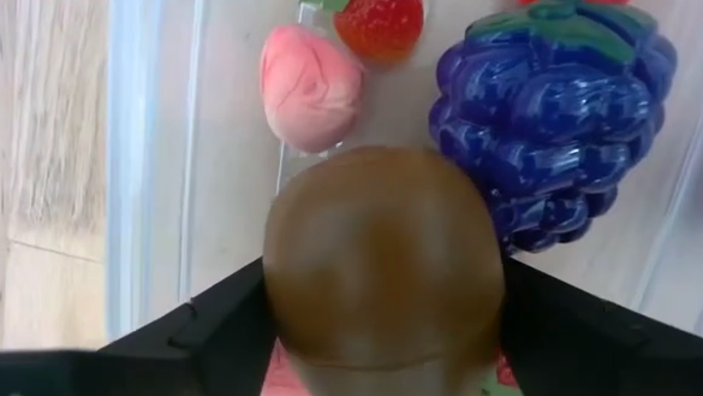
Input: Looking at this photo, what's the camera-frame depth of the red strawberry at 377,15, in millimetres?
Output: 96
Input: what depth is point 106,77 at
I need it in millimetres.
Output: 120
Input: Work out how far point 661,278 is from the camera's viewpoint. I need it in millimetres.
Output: 126
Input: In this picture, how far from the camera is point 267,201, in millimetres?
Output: 126
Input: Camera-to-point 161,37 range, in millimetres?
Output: 117
